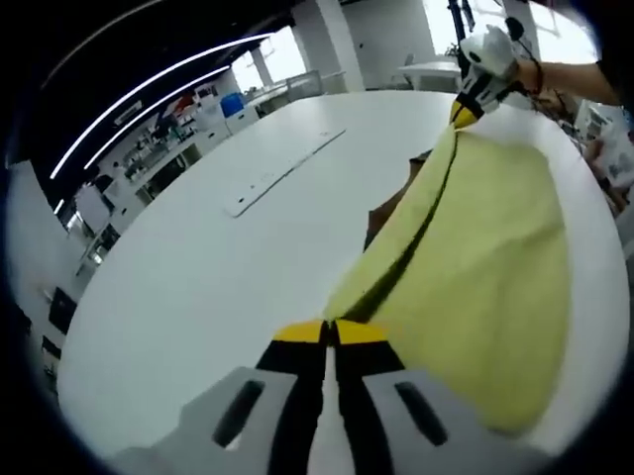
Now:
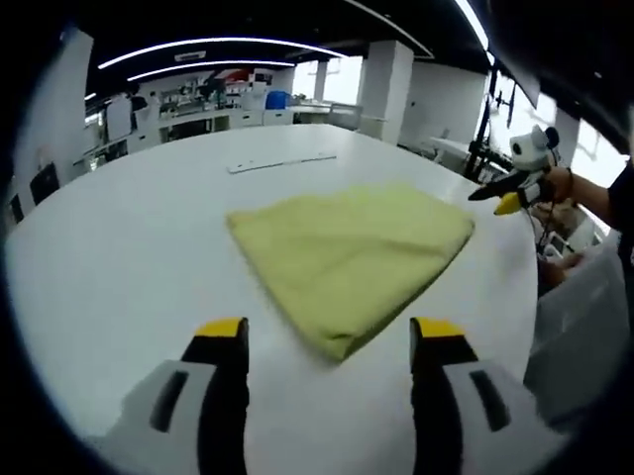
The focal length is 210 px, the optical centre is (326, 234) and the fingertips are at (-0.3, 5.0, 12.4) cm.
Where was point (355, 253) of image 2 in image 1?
[506, 282]
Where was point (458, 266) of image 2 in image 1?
[572, 221]
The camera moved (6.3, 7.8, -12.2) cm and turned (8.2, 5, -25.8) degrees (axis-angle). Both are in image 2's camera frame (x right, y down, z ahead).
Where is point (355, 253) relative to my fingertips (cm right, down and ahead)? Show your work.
Match in image 1: (506, 282)
Lens distortion: too large to triangulate
Depth by eye ~ 23.7 cm
Right of the camera = (x - centre x) * depth / focal length = (355 - 326) * 23.7 / 210 = 3.3 cm
Down from the camera = (y - centre y) * depth / focal length = (253 - 234) * 23.7 / 210 = 2.1 cm
From the fingertips = (right, down, depth) - fingertips = (3.3, 2.1, 23.7) - (-0.3, 5.0, 12.4) = (3.6, -2.9, 11.3) cm
Between the fingers? no
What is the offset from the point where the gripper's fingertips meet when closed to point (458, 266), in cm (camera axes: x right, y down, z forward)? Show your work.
Match in image 1: (572, 221)
Lens distortion: too large to triangulate
Depth by eye ~ 24.1 cm
Right of the camera ~ 17.9 cm
Down from the camera ~ 4.4 cm
From the fingertips = (right, down, depth) - fingertips = (17.9, 4.4, 24.1) - (-0.3, 5.0, 12.4) = (18.2, -0.6, 11.7) cm
Between the fingers? no
